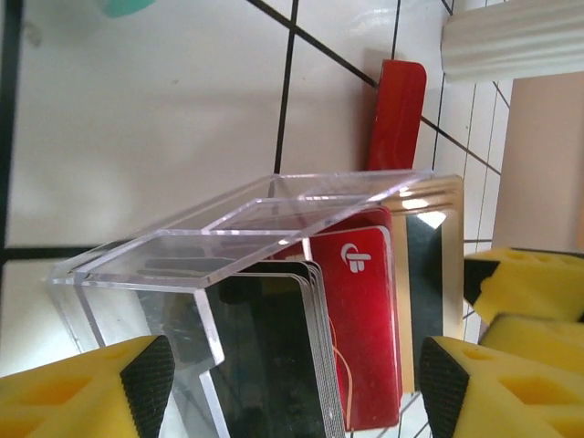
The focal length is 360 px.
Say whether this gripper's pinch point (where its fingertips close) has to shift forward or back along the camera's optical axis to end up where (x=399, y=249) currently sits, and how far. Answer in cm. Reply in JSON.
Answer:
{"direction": "forward", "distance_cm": 4.3}

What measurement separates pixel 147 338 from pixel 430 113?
28.3cm

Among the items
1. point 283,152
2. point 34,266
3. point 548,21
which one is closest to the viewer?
point 34,266

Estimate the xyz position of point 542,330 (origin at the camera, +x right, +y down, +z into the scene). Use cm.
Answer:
(7.0, 3.1, 10.0)

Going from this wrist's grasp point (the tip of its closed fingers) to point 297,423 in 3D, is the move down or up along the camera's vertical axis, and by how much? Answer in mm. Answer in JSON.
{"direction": "down", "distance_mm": 26}

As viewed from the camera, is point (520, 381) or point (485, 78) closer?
point (520, 381)

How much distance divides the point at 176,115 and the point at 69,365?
8.2 centimetres

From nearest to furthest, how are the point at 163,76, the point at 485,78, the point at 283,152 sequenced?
the point at 163,76 → the point at 283,152 → the point at 485,78

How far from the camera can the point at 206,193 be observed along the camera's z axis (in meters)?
0.136

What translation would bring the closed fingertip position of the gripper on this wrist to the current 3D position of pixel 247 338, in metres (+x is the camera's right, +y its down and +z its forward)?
(-0.013, -0.001, 0.008)

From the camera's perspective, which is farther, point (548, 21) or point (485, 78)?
point (485, 78)

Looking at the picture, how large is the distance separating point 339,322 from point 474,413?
0.064 m

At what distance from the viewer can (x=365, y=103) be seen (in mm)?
217

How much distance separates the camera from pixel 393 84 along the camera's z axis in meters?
0.211

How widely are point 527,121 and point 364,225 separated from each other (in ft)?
1.901

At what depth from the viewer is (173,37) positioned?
11.9 centimetres

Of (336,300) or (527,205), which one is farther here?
(527,205)

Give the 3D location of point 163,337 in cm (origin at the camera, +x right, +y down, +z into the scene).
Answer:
(-3.2, 2.9, 9.0)

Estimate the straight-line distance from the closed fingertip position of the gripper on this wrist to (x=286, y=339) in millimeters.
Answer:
8

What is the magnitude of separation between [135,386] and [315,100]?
148mm

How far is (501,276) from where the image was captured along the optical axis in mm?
158

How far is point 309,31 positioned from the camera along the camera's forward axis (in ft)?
0.559

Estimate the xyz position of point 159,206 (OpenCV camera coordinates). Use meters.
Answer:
(-0.044, -0.005, 0.122)

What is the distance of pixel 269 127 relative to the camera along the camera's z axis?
0.157 m

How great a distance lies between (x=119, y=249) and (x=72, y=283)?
0.053 feet

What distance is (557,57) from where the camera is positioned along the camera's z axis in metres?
0.260

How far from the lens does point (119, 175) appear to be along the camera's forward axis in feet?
0.363
